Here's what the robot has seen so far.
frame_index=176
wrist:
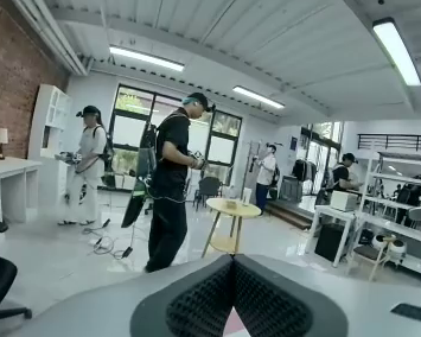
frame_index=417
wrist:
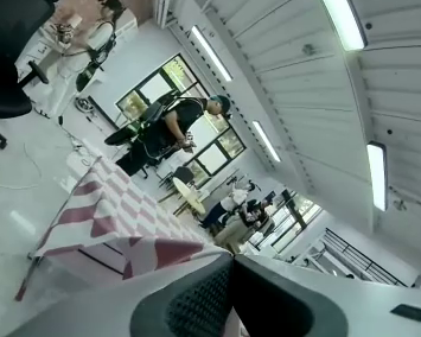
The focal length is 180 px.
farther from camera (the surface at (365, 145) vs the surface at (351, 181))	surface at (351, 181)
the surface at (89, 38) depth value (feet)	6
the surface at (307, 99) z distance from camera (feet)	9
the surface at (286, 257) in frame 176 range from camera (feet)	9
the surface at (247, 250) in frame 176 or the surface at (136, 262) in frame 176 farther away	surface at (247, 250) in frame 176
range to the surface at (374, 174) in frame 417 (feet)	6
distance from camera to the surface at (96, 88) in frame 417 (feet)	15
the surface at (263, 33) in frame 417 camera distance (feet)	8
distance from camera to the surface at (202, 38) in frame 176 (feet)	9
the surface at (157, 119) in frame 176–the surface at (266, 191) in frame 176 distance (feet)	13
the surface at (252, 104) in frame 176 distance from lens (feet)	19
